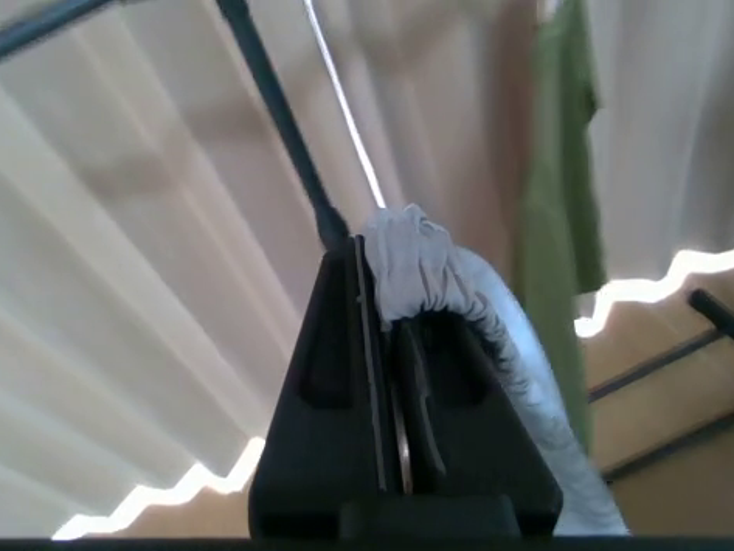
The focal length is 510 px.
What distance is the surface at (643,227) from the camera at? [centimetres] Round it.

It's 110 cm away.

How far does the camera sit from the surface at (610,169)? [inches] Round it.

It's about 39 in away.

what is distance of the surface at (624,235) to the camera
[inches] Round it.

44 in.

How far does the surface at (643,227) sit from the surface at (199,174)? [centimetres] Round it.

About 91 cm apart.

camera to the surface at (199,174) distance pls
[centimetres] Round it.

I'd say 75 cm.

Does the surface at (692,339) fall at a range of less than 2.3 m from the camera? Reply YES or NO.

YES

